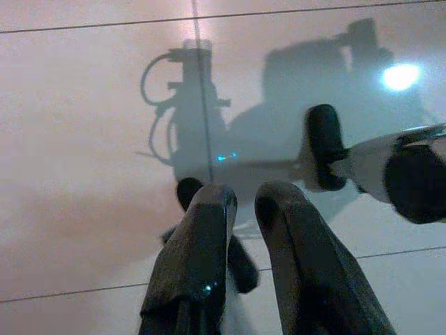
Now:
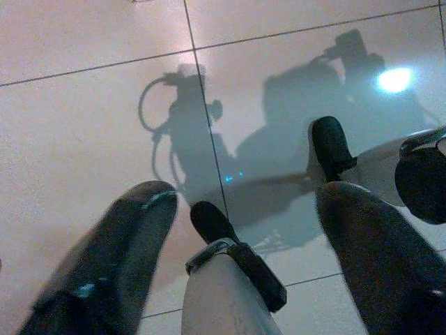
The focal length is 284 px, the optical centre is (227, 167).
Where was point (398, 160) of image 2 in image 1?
[390, 155]
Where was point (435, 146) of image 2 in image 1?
[426, 143]
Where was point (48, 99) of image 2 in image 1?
[38, 54]
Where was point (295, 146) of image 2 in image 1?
[290, 132]
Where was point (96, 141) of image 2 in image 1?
[86, 104]
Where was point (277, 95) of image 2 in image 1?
[277, 76]
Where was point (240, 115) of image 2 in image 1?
[237, 93]
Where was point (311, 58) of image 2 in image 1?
[318, 41]
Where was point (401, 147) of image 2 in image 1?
[395, 142]
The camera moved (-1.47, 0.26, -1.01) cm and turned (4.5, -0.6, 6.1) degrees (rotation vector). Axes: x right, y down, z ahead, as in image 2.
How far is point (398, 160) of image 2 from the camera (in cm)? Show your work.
Same point in image 1: (390, 155)
Lens distortion: small
Without the rotation = (390, 155) rotated by (-4.5, 0.6, -6.1) degrees = (393, 160)
Disparity in x = 393 − 398 = -5 px, too small to triangulate
Depth by eye ≈ 35.7 cm
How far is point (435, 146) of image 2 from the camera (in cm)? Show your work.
Same point in image 1: (426, 143)
Lens distortion: small
Without the rotation = (426, 143) rotated by (-4.5, 0.6, -6.1) degrees = (427, 144)
Disparity in x = 427 − 435 = -8 px, too small to triangulate
Depth by eye ≈ 30.5 cm
